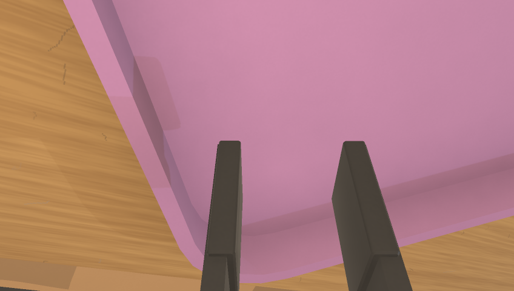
Q: Measure the gap from the fingertips to point (x=497, y=288).
A: approx 24.5 centimeters
Q: Check the distance from my fingertips to point (x=168, y=98).
A: It's 4.9 centimeters.
Q: Along the approach axis only, how far from the fingertips to point (x=411, y=105)?
A: Around 4.3 centimeters forward.
Q: What left-right shift would put the TCP in line with point (x=411, y=105)?
A: Best guess: 5.3 centimeters right.
